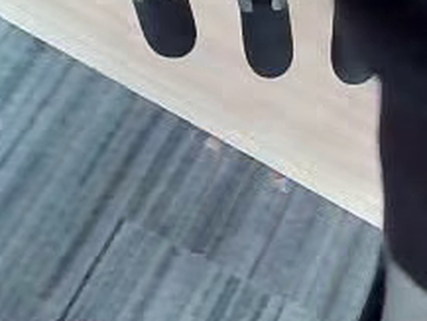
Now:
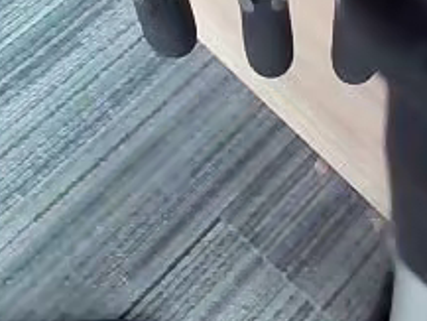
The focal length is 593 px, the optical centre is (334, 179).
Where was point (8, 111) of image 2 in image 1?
out of view
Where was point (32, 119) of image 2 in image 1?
out of view
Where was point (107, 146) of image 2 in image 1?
out of view
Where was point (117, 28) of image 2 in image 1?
out of view
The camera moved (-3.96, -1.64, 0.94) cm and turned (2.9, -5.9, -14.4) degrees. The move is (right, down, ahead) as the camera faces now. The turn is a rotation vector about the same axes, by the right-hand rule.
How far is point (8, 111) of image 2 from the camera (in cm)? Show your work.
In image 1: out of view, so can't triangulate
Estimated depth ≈ 56.4 cm
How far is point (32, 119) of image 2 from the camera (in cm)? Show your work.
In image 1: out of view, so can't triangulate
Estimated depth ≈ 56.7 cm
